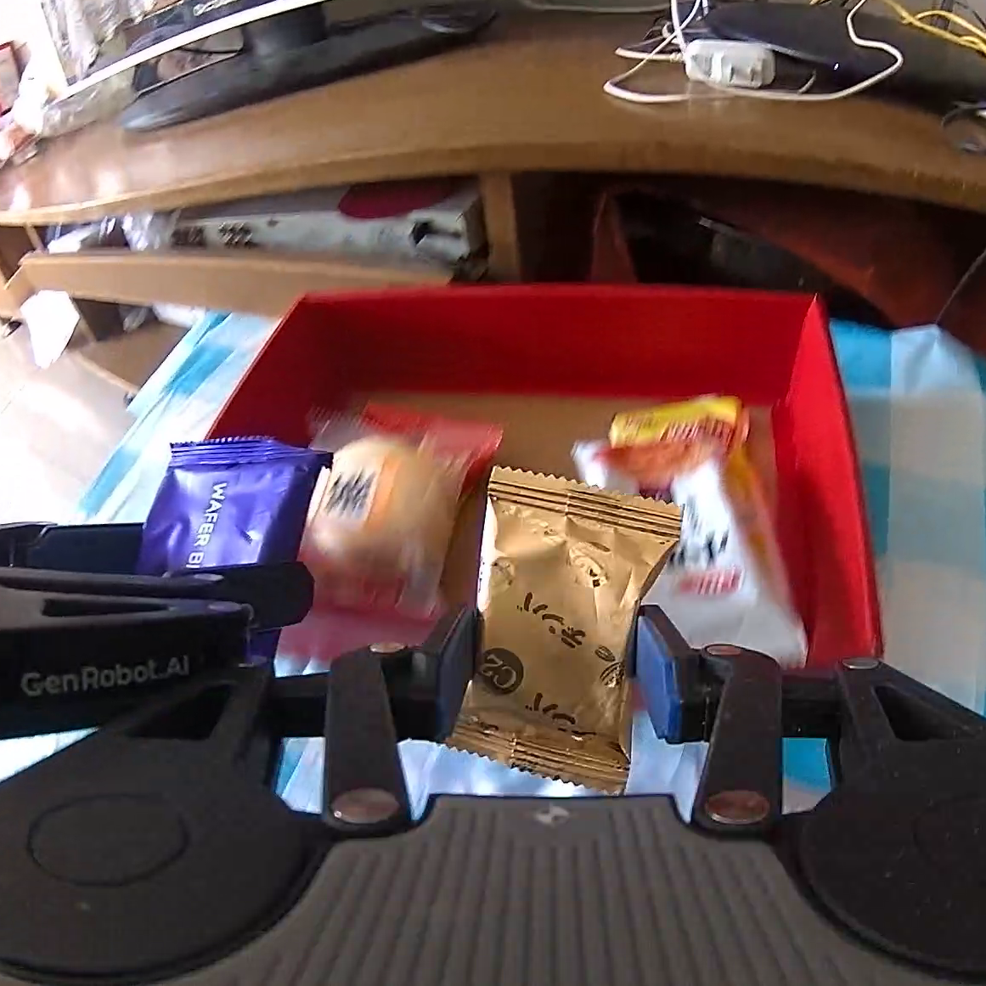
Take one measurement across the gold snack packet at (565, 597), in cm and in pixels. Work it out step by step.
Actual size ~ 6.4 cm
Edge pixels: (529, 771), (588, 487)
Apparent size = sqrt((588 - 529)**2 + (771 - 487)**2) = 290 px
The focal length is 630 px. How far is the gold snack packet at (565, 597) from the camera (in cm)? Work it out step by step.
Depth = focal length * actual size / apparent size = 630 * 6.4 / 290 = 13.9 cm
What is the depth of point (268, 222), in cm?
43.0
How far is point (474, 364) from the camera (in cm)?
34.3
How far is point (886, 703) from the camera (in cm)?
7.7
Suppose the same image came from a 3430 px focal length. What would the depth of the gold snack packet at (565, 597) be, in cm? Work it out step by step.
Depth = focal length * actual size / apparent size = 3430 * 6.4 / 290 = 75.7 cm
